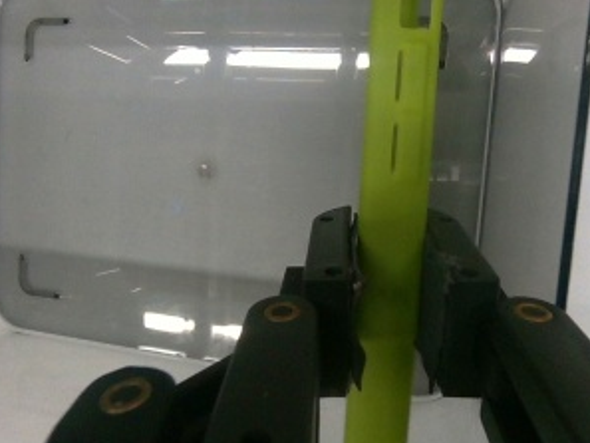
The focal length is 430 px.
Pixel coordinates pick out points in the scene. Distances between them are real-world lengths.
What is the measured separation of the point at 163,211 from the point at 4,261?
0.297ft

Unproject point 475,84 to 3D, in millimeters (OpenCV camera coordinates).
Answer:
(67, -51, 153)

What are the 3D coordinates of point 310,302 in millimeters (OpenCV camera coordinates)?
(3, 14, 76)

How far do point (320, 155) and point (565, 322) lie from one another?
0.120m

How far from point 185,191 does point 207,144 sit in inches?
0.90

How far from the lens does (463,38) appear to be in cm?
15.4

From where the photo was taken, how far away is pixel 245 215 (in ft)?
0.604

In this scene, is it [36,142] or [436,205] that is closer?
[436,205]

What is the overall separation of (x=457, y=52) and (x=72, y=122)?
0.170m

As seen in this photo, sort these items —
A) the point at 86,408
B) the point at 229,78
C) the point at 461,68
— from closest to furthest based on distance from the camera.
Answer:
1. the point at 86,408
2. the point at 461,68
3. the point at 229,78

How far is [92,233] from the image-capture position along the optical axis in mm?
207

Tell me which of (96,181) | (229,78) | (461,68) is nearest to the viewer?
(461,68)

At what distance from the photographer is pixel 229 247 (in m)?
0.187

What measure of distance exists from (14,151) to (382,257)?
203 millimetres

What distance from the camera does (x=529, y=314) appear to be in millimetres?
68

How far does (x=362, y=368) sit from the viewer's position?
0.279 ft

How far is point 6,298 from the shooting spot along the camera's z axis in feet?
0.737

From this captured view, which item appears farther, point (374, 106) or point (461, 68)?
point (461, 68)

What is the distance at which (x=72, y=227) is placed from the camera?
0.211 meters

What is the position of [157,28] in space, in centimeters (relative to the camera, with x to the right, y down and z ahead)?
(-5.8, -8.3, 19.1)

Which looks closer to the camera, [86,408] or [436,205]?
[86,408]

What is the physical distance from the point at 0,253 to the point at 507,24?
0.246 meters

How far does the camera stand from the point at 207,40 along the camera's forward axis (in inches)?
7.26
